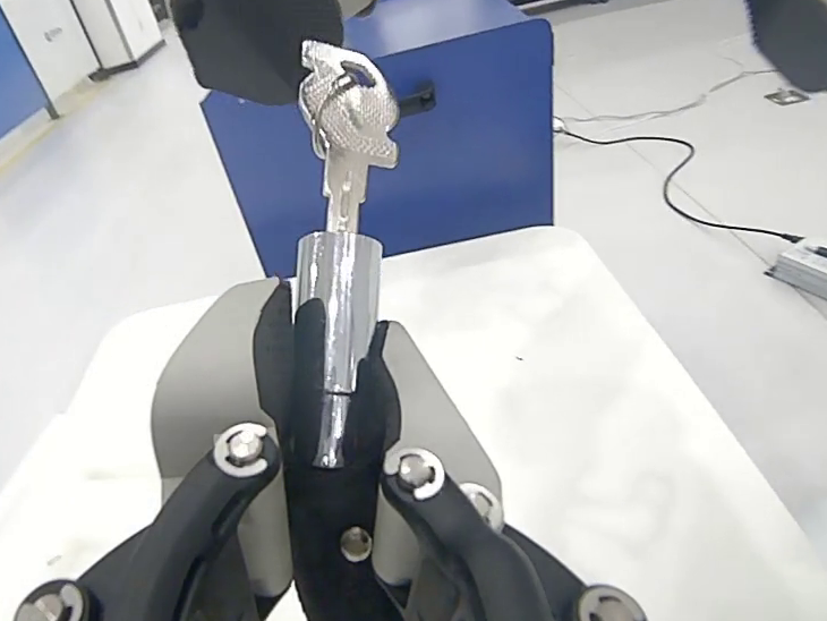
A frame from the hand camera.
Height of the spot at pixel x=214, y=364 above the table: 29 centimetres
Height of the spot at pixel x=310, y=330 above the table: 29 centimetres
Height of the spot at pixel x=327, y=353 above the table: 28 centimetres
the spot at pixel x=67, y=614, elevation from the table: 29 centimetres
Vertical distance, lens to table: 35 centimetres
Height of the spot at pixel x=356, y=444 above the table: 27 centimetres
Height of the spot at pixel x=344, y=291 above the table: 29 centimetres
